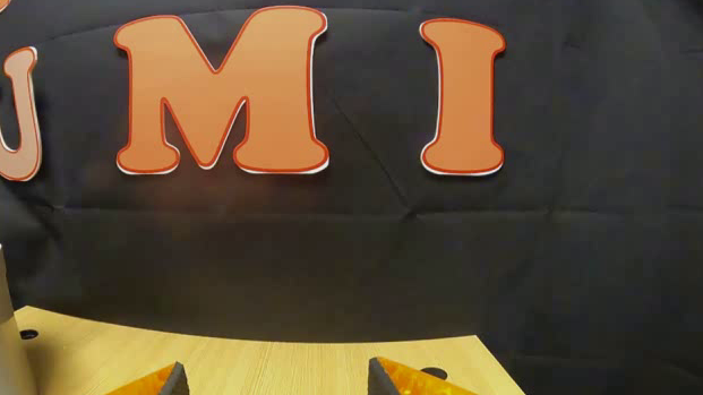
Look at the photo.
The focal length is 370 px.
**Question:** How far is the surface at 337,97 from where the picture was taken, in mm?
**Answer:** The depth is 568 millimetres.

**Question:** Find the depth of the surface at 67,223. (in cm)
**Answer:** About 54.9 centimetres.

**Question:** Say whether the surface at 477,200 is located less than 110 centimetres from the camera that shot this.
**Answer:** yep

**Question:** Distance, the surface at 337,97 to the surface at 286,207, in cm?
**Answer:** It comes to 22.2 centimetres.

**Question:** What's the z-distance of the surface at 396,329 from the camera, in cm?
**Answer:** About 69.9 centimetres.

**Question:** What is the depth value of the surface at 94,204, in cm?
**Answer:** I'd estimate 54.7 centimetres.

